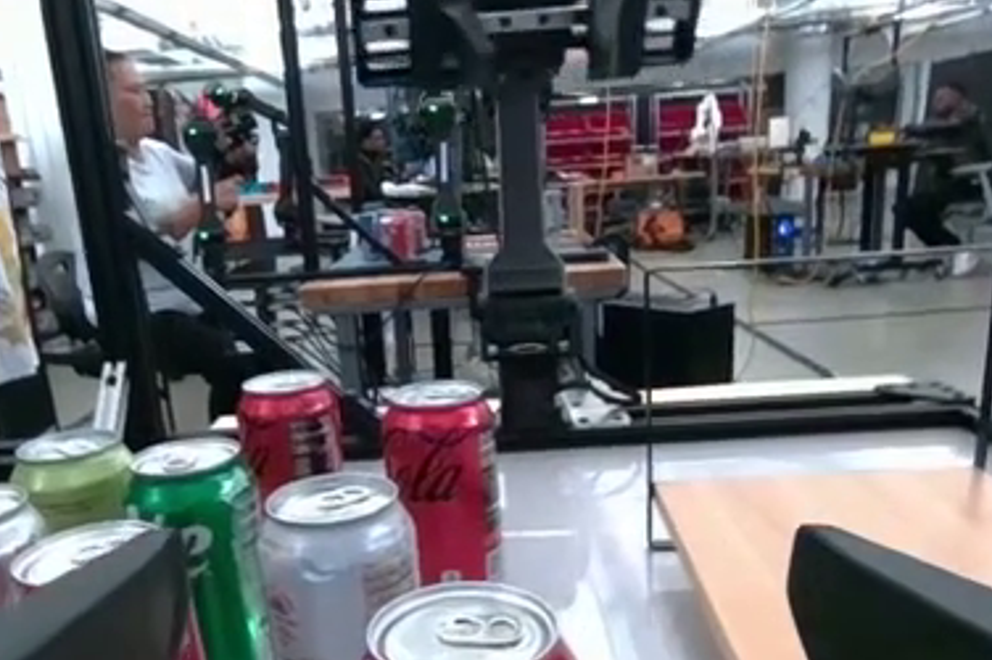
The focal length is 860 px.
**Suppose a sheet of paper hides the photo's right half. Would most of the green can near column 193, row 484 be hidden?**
no

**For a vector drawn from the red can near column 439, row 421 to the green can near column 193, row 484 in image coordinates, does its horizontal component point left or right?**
left

